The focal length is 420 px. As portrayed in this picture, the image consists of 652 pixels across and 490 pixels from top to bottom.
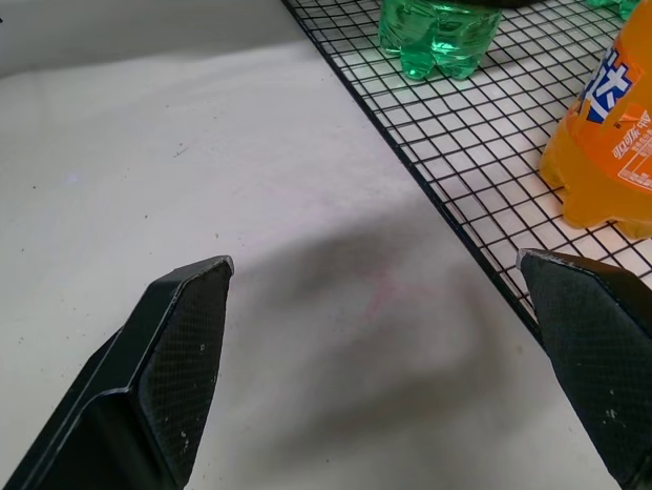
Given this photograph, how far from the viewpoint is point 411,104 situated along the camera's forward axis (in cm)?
21.5

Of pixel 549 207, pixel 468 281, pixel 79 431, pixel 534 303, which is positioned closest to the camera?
pixel 79 431

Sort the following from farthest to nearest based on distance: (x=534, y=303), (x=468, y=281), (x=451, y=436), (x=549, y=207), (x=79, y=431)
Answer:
1. (x=549, y=207)
2. (x=468, y=281)
3. (x=451, y=436)
4. (x=534, y=303)
5. (x=79, y=431)

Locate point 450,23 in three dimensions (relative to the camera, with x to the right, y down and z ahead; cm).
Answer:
(6.1, -10.8, 20.1)

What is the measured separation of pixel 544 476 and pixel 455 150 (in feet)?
0.451

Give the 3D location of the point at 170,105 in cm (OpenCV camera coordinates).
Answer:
(-7.4, -6.6, 19.6)

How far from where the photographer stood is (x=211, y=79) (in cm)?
21.0

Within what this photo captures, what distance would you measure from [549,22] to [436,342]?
0.251 meters

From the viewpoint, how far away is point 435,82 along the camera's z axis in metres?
0.228

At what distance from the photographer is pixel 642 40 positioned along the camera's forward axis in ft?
0.448

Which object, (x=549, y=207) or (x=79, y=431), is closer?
(x=79, y=431)

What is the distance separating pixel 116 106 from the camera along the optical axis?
0.193 meters

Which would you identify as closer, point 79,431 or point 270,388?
point 79,431

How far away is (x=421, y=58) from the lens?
22.0cm

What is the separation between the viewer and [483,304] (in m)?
0.152

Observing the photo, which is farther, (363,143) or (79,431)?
(363,143)

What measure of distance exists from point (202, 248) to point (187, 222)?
14 millimetres

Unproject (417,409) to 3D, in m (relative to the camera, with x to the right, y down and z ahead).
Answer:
(0.029, 0.051, 0.129)

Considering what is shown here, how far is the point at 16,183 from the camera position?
0.164 metres

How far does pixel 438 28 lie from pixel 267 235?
13.7 cm

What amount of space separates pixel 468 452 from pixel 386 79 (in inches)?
7.24

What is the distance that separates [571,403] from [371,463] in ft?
0.197

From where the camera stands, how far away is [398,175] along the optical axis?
0.186m
